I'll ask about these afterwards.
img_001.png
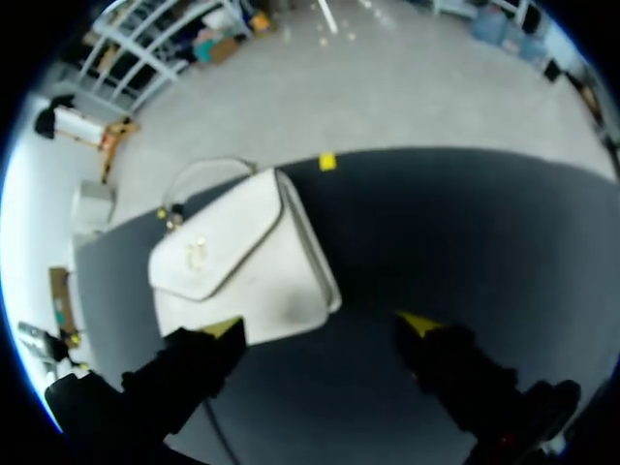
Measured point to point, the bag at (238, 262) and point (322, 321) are 7 cm apart.
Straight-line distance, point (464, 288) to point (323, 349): 15 cm.
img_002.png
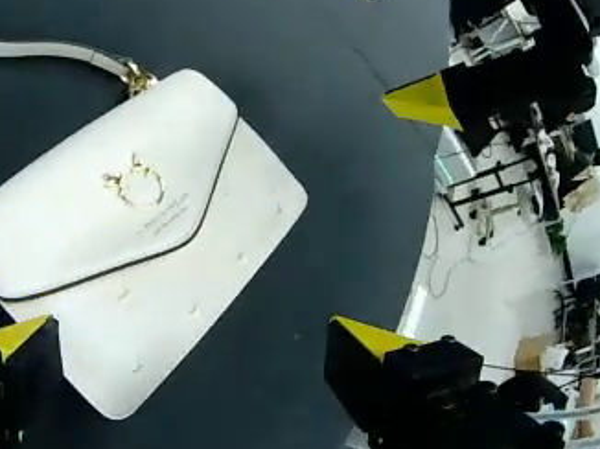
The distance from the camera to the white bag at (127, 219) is 20 cm.
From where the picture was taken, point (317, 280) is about 36 cm away.
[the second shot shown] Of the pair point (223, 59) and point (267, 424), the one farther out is point (223, 59).
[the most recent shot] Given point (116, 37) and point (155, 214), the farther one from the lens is point (116, 37).
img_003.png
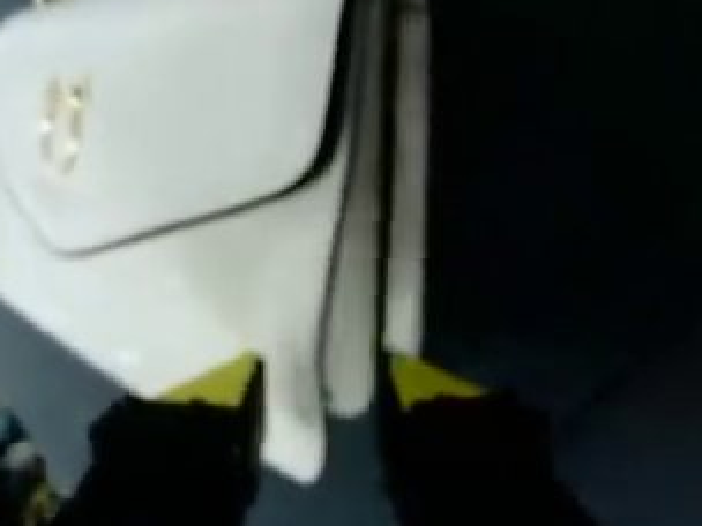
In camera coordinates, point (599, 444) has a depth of 14 cm.
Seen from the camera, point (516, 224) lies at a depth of 14 cm.
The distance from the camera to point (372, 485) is 19 cm.
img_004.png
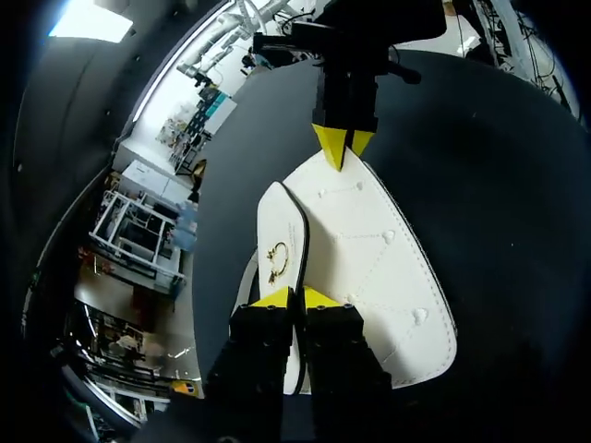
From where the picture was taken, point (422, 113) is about 17 cm away.
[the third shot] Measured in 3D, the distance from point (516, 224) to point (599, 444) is 8 cm.
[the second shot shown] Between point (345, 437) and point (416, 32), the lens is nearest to point (345, 437).
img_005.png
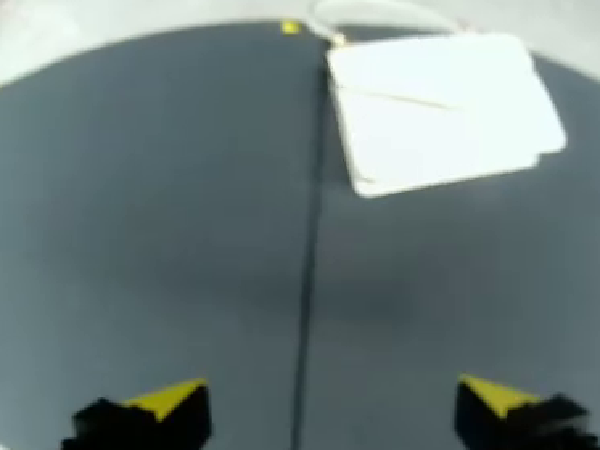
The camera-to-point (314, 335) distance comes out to 30 cm.
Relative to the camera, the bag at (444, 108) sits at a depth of 25 cm.
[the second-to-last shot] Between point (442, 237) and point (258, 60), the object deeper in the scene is point (258, 60).
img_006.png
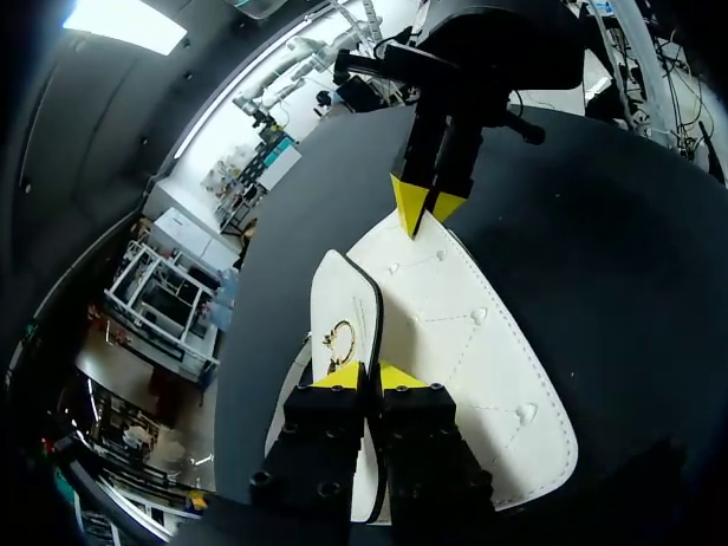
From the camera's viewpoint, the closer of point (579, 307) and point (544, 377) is point (544, 377).
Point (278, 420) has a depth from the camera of 22 cm.
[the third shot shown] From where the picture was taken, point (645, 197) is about 12 cm away.
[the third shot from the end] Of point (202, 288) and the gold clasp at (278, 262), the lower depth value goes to the gold clasp at (278, 262).
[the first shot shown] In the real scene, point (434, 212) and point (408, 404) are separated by 21 cm, point to point.
